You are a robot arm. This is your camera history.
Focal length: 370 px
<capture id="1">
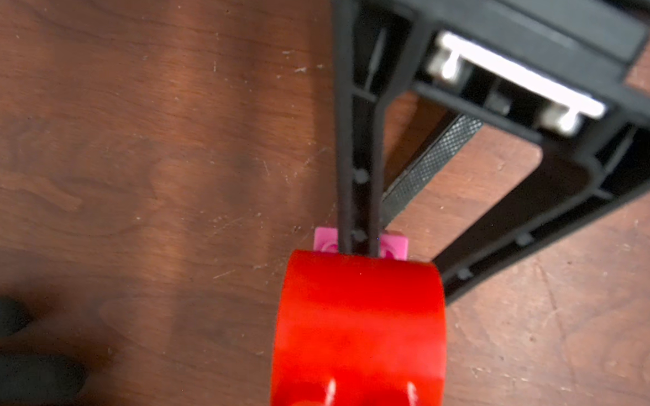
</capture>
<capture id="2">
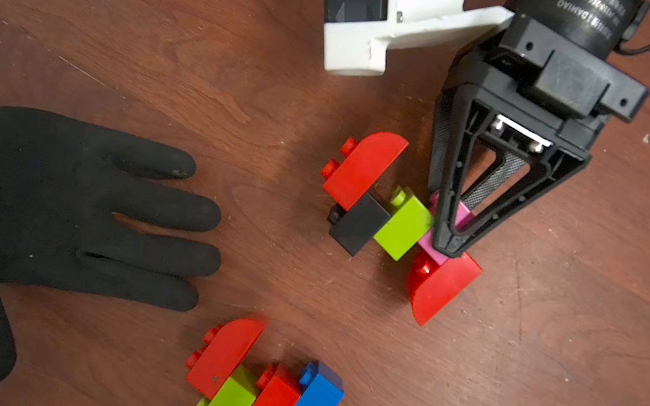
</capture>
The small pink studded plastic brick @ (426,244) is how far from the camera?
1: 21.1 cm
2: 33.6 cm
1
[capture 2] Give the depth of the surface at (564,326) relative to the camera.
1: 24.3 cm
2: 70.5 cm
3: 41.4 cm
1
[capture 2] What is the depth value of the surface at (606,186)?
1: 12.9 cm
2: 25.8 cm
2
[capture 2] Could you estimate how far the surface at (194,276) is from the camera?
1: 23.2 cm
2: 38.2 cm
1
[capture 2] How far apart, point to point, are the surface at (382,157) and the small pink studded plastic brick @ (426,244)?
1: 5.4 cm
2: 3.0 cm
1
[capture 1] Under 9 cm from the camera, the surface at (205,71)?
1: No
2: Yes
1
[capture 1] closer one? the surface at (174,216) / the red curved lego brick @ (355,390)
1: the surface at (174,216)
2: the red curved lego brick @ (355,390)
2
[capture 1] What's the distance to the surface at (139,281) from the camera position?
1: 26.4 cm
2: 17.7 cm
2
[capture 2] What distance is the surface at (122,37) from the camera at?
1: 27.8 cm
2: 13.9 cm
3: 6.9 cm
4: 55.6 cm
1
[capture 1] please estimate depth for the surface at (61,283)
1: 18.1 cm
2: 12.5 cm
1
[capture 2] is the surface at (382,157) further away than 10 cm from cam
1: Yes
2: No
1
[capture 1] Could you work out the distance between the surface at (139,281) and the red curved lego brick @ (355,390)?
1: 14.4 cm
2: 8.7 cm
1
